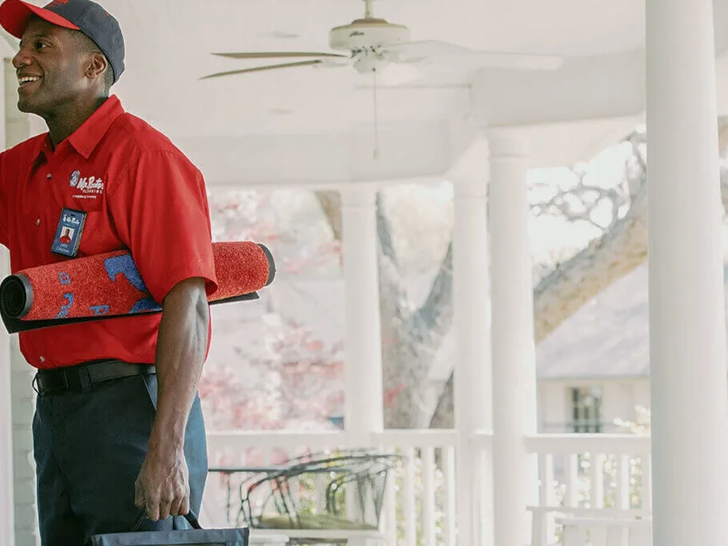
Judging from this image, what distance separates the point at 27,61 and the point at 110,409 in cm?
63

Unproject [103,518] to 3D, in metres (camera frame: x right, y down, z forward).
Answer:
(-0.44, 0.41, 2.60)

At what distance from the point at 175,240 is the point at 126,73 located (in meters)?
4.76

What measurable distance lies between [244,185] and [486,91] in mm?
2055

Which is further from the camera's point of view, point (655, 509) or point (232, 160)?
point (232, 160)

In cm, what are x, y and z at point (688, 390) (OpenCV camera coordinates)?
(89, 32, 431)

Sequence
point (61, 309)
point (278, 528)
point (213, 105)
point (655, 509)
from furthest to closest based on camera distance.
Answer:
point (213, 105) → point (278, 528) → point (655, 509) → point (61, 309)

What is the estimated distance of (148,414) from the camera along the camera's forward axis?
2632mm

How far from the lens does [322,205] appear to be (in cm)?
1453

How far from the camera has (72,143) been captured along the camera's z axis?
2687 mm

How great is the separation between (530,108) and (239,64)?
1360 mm

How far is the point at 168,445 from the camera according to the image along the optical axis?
2.51 m

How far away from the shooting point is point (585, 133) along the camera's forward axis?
735cm

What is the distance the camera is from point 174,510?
2524mm

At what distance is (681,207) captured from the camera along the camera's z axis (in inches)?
169

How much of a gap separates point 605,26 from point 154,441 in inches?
176

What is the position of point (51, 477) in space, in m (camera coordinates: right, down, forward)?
(-0.54, 0.35, 2.68)

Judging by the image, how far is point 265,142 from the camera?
350 inches

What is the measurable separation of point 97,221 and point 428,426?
1265 cm

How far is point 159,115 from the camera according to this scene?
27.3 ft

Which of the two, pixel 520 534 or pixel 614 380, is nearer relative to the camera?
pixel 520 534

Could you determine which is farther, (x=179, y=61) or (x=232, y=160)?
(x=232, y=160)

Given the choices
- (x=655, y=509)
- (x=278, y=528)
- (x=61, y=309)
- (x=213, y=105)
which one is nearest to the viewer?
(x=61, y=309)
